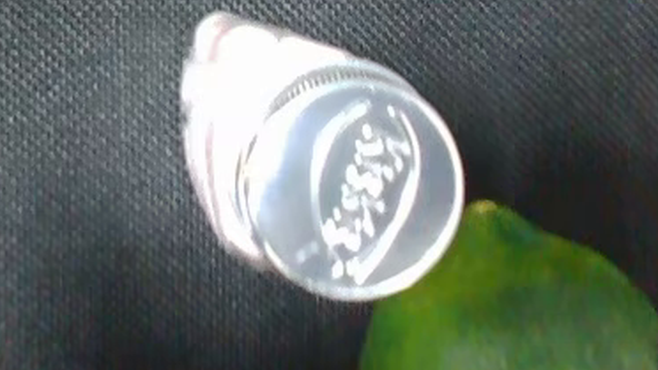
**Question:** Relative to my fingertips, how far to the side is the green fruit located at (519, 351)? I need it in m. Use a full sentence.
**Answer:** Measured sideways from the fingers, the position of the green fruit located at (519, 351) is 0.047 metres to the right.

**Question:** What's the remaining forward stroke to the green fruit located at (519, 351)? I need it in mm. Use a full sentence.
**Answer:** Along the tool axis, the green fruit located at (519, 351) sits beyond the tool tip by 29 millimetres.

